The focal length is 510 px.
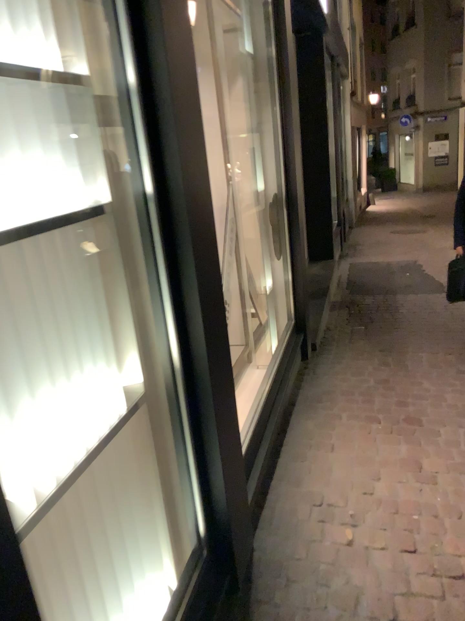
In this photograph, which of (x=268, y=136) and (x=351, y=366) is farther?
(x=351, y=366)

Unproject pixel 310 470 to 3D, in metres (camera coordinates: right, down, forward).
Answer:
(0.36, 0.76, 2.35)

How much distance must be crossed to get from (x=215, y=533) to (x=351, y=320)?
3196 millimetres

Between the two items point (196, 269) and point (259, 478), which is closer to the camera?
point (196, 269)

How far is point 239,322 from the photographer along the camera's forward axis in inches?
144

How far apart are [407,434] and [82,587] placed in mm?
1645

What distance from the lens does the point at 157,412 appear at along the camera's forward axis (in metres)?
1.54

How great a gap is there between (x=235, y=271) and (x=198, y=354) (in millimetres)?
2171

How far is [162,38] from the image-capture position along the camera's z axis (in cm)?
128

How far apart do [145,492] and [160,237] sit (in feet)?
4.30

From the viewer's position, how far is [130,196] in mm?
1390

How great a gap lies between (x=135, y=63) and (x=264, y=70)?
6.77 ft

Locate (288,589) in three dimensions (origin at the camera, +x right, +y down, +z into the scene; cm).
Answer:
(19, 94, 168)

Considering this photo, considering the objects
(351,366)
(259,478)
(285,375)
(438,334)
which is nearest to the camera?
(259,478)

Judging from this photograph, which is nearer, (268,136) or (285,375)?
(285,375)

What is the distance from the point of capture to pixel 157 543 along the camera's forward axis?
2.04 meters

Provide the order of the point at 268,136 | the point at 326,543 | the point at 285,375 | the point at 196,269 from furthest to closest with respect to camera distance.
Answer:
the point at 268,136 → the point at 285,375 → the point at 326,543 → the point at 196,269

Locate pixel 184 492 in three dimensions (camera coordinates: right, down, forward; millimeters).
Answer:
(-147, 586, 1592)

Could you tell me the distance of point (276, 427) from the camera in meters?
2.67

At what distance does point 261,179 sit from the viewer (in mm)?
3426

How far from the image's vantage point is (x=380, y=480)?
223 cm

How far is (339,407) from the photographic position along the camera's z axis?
9.65ft

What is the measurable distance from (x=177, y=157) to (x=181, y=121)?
0.11 m
